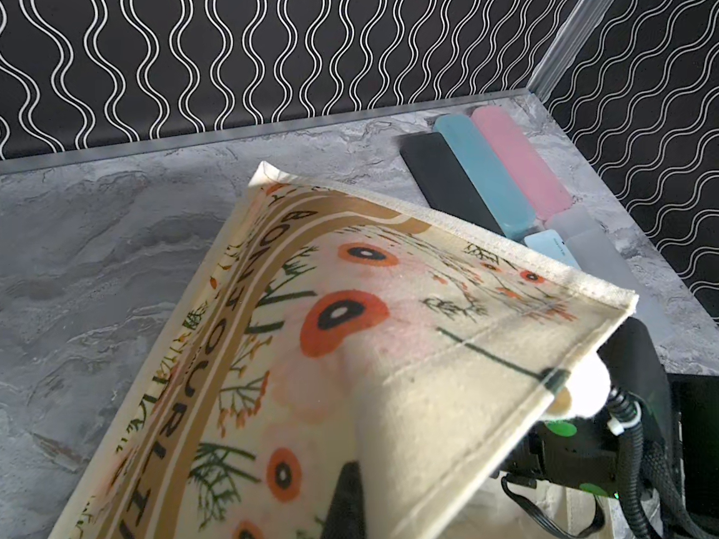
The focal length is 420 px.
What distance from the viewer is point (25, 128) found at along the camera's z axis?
1.588 ft

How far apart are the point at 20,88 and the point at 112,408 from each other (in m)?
0.33

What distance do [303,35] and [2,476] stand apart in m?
0.52

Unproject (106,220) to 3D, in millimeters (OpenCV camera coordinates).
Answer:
(-276, -51, 473)

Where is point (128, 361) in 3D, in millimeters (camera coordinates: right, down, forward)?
(-218, 81, 413)

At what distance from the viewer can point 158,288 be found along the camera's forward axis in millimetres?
451

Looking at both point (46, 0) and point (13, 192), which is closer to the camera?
point (46, 0)

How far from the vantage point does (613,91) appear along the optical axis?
0.71 m

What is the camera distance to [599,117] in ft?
2.44

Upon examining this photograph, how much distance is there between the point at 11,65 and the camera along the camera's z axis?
1.406ft

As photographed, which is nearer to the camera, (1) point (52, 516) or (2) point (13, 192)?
(1) point (52, 516)

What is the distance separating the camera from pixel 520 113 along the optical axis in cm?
74.0

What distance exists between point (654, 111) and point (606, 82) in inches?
4.03

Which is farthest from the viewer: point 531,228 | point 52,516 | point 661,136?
point 661,136

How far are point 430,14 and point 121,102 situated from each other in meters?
0.42

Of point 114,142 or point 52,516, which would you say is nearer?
point 52,516

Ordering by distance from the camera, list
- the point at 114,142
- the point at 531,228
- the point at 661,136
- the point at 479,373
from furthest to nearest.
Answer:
1. the point at 661,136
2. the point at 531,228
3. the point at 114,142
4. the point at 479,373

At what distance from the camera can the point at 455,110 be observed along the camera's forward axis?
0.71m

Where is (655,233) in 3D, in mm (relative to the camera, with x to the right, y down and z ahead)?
(514, -59, 699)

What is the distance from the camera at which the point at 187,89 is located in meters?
0.52

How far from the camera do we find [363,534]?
0.07m

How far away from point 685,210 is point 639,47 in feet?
0.85
